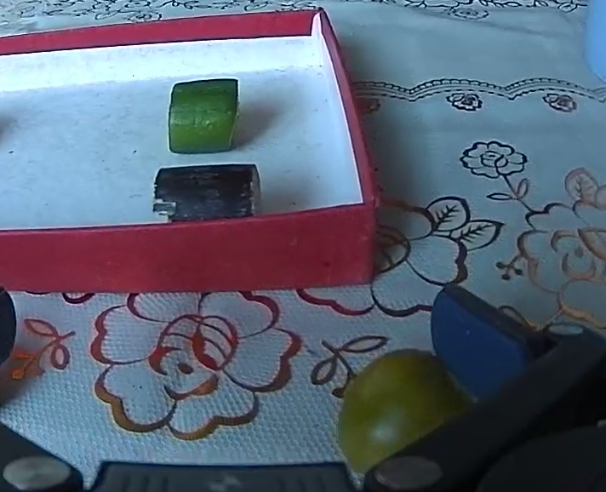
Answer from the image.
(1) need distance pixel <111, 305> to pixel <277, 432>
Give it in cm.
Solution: 7.9 centimeters
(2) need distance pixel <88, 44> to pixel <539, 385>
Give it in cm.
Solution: 33.5 centimeters
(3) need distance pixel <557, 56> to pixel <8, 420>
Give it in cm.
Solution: 35.3 centimeters
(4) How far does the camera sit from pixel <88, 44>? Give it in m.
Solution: 0.343 meters
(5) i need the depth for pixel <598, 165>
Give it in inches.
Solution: 10.5 inches
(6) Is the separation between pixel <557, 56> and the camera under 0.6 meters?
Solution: yes
